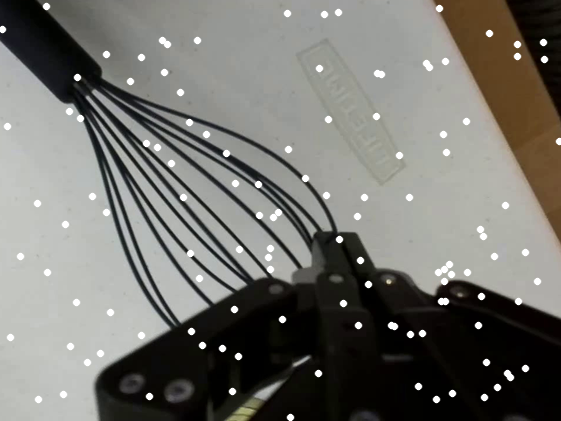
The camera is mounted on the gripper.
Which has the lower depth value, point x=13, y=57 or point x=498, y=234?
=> Point x=13, y=57
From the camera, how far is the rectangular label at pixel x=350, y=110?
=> Approximately 21.4 centimetres
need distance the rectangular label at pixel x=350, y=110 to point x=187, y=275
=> Approximately 13.2 centimetres
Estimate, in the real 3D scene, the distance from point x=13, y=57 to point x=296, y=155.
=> Approximately 14.7 centimetres
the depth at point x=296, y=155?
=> Approximately 22.3 centimetres
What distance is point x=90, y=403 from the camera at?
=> Approximately 7.6 centimetres
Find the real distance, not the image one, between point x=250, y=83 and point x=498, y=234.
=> Approximately 15.7 centimetres
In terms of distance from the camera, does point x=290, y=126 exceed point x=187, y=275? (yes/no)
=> No
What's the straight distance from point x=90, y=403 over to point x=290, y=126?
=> Approximately 16.6 centimetres
